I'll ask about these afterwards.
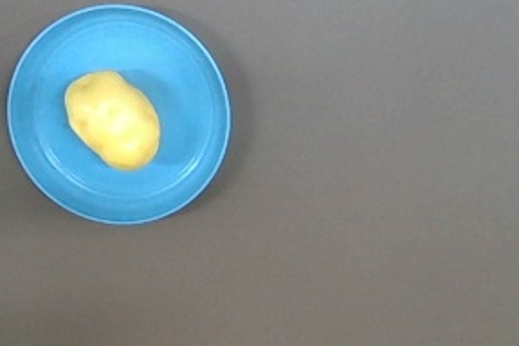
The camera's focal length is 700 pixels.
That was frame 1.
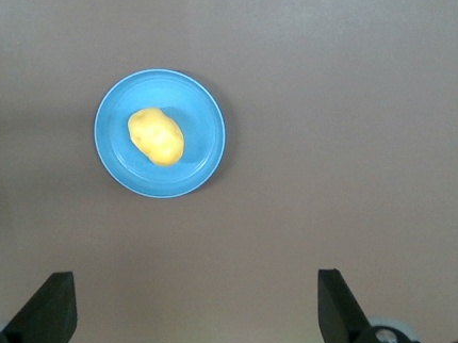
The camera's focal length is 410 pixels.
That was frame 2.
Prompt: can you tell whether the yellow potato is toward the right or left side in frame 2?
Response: left

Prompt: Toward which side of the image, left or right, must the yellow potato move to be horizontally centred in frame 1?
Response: right

